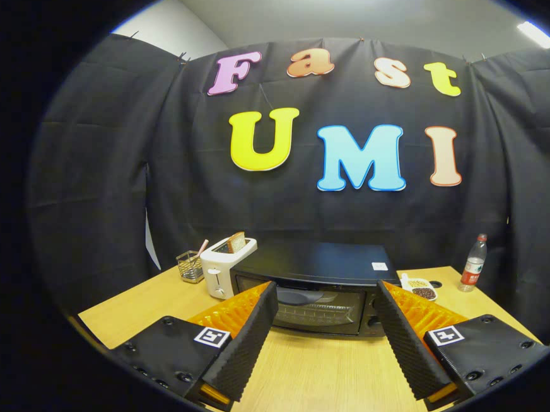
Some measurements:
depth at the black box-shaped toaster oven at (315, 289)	32.8 centimetres
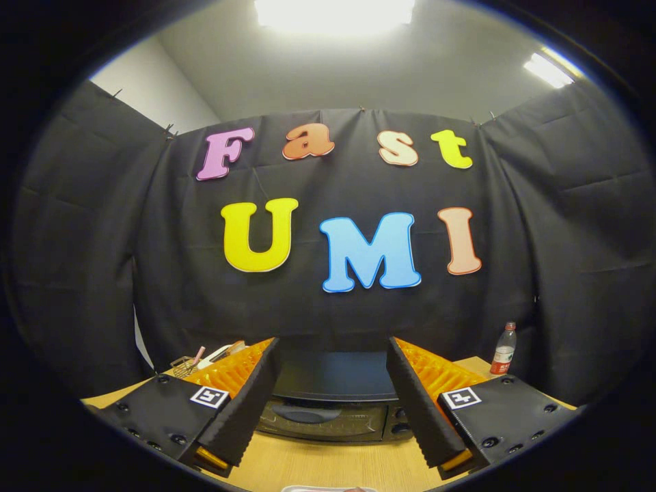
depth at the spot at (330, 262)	74.5 centimetres
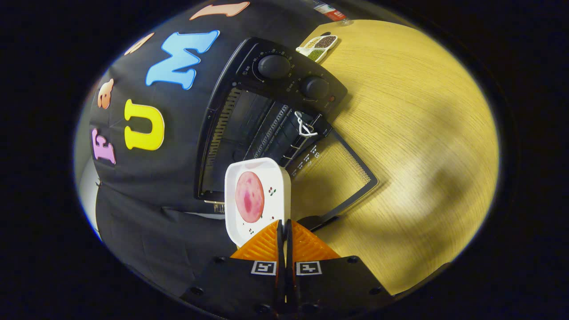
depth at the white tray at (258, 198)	17.7 centimetres
